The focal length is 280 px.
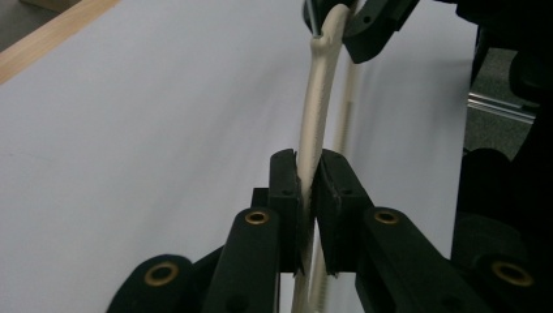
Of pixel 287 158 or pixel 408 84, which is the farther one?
pixel 408 84

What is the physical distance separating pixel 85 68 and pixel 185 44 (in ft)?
0.41

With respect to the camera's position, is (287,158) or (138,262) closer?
(287,158)

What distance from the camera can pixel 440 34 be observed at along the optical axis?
0.37 metres

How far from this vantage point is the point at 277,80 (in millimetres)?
327

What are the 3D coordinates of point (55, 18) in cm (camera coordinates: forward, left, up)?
(43.8, 34.5, 21.5)

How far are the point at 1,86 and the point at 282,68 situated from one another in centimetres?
32.6

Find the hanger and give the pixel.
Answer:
[320,106]

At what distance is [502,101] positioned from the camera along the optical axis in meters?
1.16

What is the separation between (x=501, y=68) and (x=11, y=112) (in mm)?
1657

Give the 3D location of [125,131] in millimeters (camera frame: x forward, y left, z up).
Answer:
(290, 155, 26)

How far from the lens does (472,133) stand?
1.08 metres

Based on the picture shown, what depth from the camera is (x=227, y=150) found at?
0.901 ft

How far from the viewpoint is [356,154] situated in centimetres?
26.9

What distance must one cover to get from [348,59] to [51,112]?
342mm

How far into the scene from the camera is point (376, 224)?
0.07m

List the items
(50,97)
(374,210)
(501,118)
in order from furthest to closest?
(501,118), (50,97), (374,210)

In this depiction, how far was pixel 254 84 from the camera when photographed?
32.4 cm
